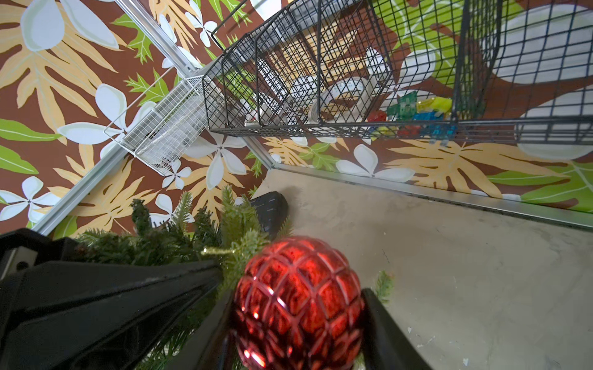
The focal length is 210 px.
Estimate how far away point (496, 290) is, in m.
0.308
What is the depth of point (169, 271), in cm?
11.1
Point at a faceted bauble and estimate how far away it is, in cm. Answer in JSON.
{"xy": [298, 301], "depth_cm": 6.8}
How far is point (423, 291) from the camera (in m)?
0.355
